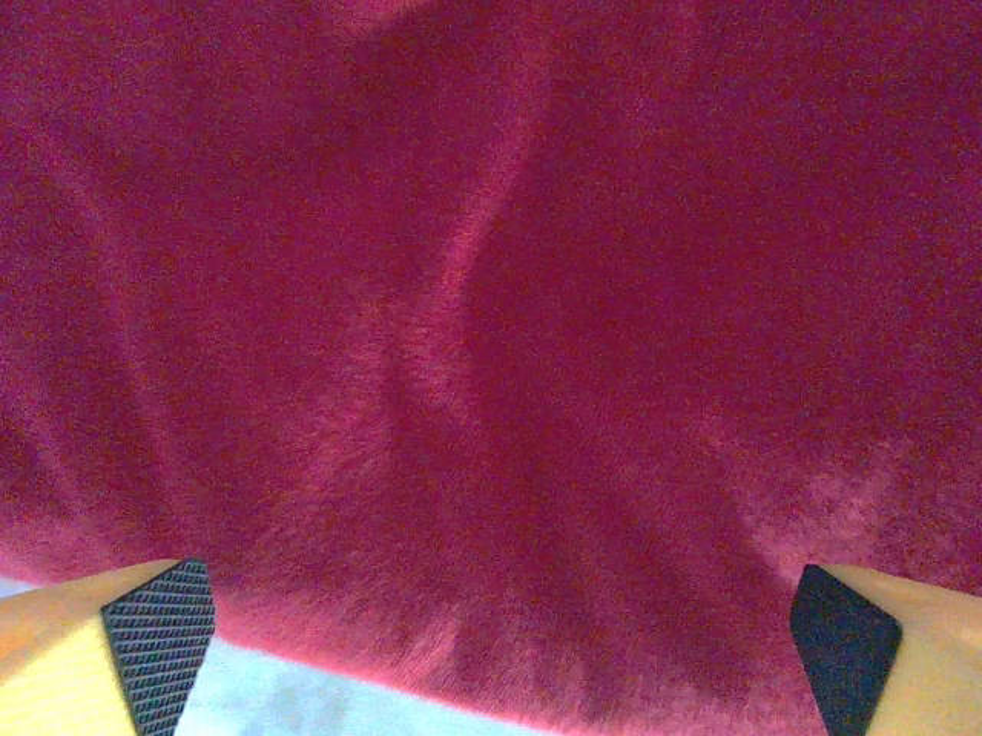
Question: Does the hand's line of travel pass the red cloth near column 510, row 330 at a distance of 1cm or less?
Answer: no

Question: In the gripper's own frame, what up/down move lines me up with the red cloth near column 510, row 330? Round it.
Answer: up 2cm

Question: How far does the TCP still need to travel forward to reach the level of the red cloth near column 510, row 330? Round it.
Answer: 4cm

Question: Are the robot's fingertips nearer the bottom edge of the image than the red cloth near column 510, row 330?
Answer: yes

